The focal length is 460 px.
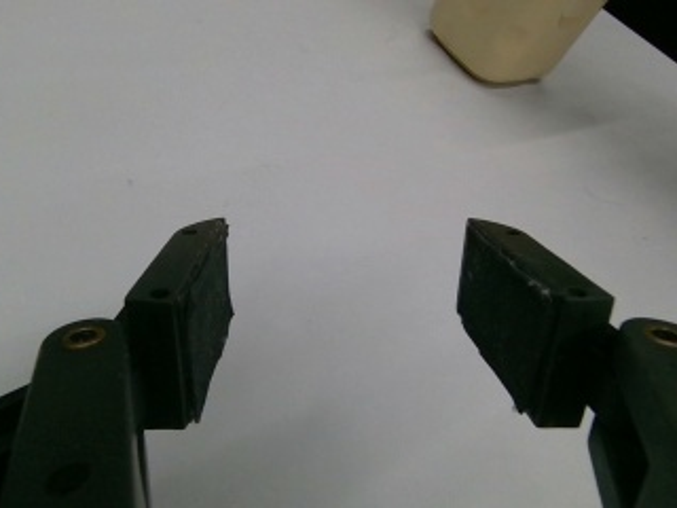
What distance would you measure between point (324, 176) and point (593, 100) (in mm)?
266

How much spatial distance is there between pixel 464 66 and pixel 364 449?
0.909 feet

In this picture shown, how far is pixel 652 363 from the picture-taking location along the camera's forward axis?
0.222 feet

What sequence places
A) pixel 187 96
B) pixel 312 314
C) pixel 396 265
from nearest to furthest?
pixel 312 314
pixel 396 265
pixel 187 96

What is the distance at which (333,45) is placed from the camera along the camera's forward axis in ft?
0.96

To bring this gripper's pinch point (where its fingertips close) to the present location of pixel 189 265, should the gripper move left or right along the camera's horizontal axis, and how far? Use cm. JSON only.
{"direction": "left", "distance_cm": 3.1}

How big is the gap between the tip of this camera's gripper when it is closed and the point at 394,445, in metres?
0.07

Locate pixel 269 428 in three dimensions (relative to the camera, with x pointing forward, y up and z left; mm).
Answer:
(142, -54, 22)

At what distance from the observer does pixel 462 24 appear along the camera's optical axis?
1.032 ft

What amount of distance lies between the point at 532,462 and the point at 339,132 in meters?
0.17

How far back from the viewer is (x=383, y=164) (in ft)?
0.78

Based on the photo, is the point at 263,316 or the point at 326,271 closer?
the point at 263,316

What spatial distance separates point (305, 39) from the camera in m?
0.29

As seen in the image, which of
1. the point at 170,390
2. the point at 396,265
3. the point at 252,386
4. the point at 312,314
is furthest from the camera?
the point at 396,265

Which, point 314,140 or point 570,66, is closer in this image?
point 314,140

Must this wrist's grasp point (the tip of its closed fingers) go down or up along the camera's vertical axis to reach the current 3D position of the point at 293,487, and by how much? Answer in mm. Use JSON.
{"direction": "down", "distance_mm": 61}

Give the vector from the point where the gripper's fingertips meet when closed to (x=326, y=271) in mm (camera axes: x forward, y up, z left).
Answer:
(71, 0, 9)

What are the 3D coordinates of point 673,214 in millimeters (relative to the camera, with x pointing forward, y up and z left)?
(299, 25, -211)

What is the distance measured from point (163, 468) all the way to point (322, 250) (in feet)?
0.33

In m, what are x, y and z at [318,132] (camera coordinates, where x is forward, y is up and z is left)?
(0.235, 0.062, 0.011)

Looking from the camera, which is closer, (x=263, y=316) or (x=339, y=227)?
(x=263, y=316)

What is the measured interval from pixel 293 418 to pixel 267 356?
2.2 centimetres

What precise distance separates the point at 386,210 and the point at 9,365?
0.515 ft

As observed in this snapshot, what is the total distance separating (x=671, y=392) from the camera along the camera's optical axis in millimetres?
62

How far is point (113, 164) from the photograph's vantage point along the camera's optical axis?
0.595 feet

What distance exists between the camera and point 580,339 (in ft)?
0.26

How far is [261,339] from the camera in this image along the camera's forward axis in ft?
0.52
